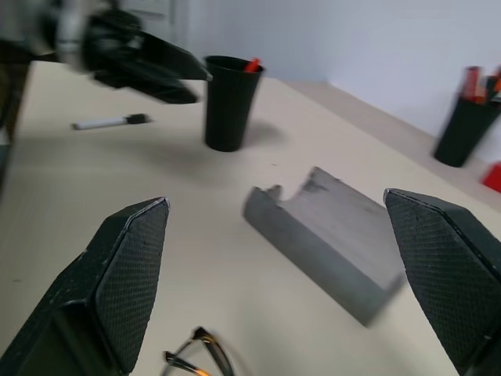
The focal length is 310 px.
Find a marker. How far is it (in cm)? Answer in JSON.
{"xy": [139, 117], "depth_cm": 45.9}
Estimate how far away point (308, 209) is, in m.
0.35
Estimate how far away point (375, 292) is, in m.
0.23
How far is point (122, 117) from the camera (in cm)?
45.8
